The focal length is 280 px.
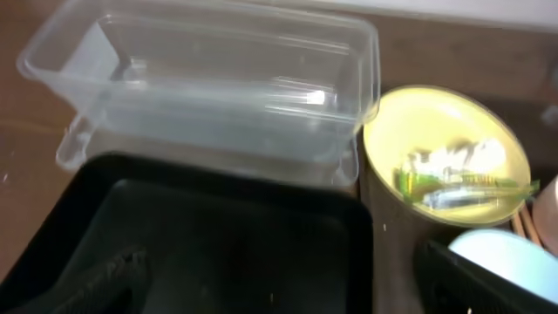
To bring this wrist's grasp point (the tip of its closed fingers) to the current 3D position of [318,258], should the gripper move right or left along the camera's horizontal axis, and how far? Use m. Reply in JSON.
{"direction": "right", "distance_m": 0.036}

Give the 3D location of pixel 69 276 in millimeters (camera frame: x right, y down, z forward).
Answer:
(-185, 103, 245)

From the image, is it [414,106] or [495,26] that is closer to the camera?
[414,106]

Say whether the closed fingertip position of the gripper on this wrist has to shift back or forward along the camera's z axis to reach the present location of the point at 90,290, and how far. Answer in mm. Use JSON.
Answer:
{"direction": "back", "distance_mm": 29}

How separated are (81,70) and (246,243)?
0.255m

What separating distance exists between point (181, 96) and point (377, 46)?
0.190 meters

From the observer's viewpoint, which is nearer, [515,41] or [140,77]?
[140,77]

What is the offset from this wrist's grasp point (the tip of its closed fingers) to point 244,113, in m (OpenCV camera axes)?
(-0.032, -0.073, 0.157)

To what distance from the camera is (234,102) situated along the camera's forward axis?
0.234 metres

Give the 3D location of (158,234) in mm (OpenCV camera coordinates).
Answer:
(-117, 73, 269)

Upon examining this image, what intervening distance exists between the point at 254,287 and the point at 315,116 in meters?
0.158

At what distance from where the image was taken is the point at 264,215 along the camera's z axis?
0.286 metres

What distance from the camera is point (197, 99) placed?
24.1 cm

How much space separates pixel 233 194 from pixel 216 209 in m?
0.023

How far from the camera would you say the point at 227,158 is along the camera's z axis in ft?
1.051

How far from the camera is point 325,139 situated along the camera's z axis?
0.923ft

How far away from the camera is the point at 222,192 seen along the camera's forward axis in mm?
289

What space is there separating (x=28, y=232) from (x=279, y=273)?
9.43 inches

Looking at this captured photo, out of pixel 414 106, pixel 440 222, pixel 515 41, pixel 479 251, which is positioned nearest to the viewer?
pixel 479 251

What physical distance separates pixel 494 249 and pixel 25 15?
0.698 metres

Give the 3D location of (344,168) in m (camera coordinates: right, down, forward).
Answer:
(0.071, 0.012, 0.319)

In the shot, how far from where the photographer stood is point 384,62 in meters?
0.432

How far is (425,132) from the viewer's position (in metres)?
0.355

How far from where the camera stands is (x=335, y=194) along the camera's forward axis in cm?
26.3

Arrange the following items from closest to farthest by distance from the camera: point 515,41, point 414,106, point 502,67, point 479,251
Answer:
point 479,251 → point 414,106 → point 502,67 → point 515,41

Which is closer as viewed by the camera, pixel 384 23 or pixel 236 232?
pixel 236 232

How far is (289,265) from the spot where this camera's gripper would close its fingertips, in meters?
0.178
